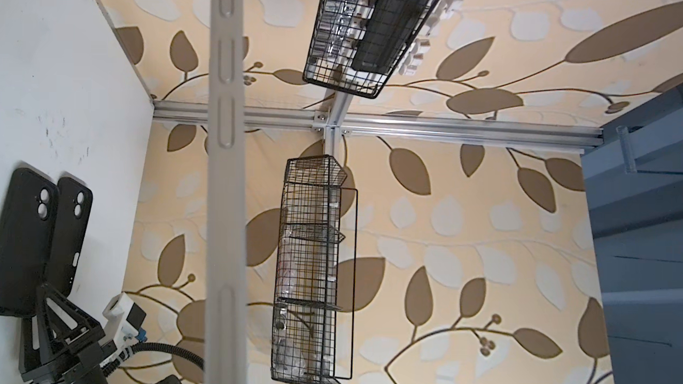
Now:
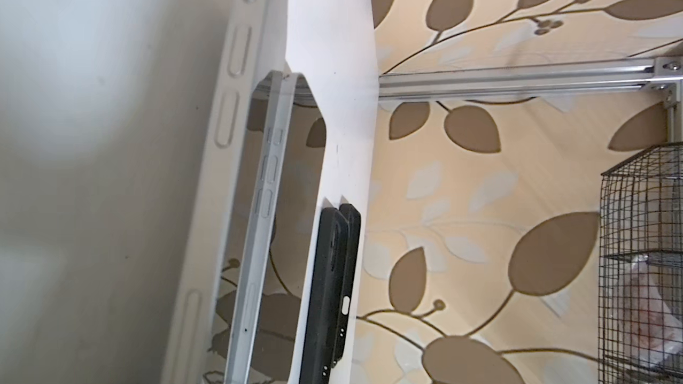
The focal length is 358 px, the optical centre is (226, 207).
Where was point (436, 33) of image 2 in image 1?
[184, 73]
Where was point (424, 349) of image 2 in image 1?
[178, 313]
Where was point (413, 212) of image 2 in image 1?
[179, 208]
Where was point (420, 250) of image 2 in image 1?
[182, 236]
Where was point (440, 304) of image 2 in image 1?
[192, 277]
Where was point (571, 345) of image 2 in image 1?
[266, 299]
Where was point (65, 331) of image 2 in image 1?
out of view
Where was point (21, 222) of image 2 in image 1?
out of view
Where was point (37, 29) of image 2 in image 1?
out of view
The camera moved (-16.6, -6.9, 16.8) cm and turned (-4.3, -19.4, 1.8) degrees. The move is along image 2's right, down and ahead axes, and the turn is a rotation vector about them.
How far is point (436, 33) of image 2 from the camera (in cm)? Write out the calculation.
In image 1: (184, 73)
Lens distortion: small, but non-square pixels can throw off triangulation
Depth ≈ 53.3 cm
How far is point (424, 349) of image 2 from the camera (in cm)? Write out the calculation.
In image 1: (178, 313)
Lens distortion: small, but non-square pixels can throw off triangulation
Depth ≈ 59.7 cm
